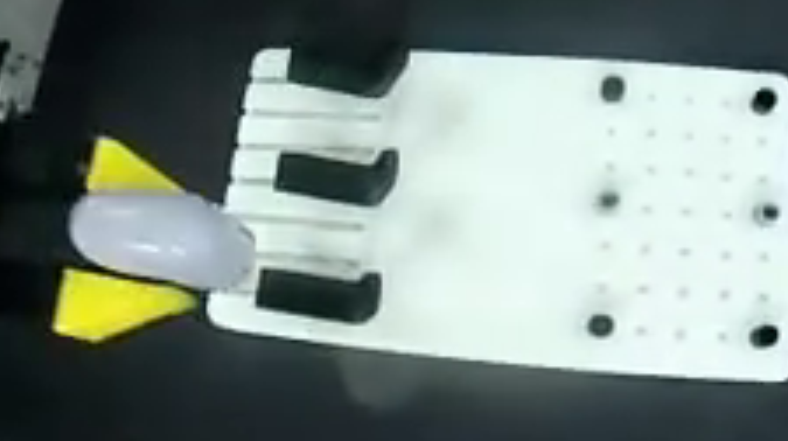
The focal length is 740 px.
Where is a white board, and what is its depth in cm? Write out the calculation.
Pixel: (562, 225)
Edge pixels: (500, 363), (519, 56)
Span in pixels = sqrt((519 - 500)**2 + (363 - 56)**2) = 308 px
Real span ~ 15.8 cm
Depth = focal length * real span / span in pixels = 740 * 15.8 / 308 = 38.0 cm
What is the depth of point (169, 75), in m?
0.420
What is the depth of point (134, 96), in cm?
42.1
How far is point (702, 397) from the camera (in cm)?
32.9
